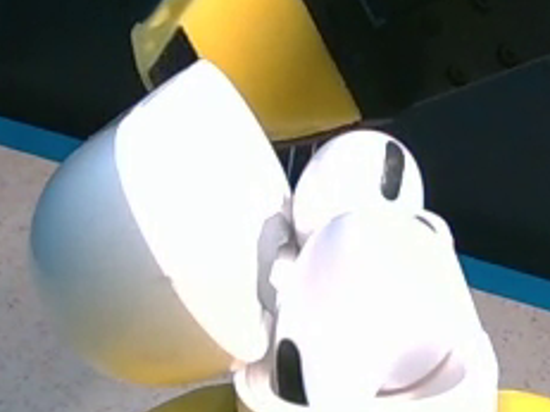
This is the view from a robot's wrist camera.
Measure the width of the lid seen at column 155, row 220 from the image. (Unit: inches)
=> 0.9 inches
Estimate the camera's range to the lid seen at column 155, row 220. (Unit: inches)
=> 2.7 inches
